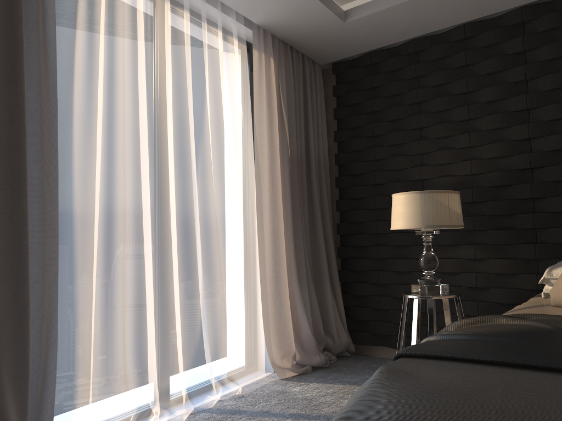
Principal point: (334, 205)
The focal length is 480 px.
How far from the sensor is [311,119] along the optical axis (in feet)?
13.0

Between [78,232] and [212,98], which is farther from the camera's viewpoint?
[212,98]

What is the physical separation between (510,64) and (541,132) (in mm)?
529

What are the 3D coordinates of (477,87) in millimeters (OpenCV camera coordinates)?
(1019, -839, 3422)

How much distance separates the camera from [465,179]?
11.4 ft

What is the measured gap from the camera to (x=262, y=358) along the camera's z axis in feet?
11.0

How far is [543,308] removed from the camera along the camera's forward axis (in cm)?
227

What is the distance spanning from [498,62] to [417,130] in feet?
2.45

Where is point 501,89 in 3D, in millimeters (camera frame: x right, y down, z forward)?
(1148, -797, 3311)

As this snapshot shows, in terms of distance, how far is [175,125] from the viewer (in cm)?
277

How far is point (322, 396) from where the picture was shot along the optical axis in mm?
2967

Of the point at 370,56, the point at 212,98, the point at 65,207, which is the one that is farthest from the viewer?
the point at 370,56

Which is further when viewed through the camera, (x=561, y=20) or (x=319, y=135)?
(x=319, y=135)

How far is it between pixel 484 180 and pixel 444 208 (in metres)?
0.66

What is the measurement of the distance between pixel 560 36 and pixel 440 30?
90cm

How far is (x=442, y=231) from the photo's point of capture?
11.6ft

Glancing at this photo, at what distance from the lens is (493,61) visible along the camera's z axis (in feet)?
11.0

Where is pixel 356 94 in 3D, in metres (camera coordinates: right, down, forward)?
(0.19, -0.93, 4.03)

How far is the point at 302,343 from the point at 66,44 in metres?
2.41

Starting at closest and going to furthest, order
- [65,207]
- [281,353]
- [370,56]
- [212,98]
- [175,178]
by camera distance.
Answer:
[65,207]
[175,178]
[212,98]
[281,353]
[370,56]

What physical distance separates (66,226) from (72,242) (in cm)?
8

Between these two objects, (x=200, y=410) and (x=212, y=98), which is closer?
(x=200, y=410)

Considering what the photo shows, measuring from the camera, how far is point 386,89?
3.87 m
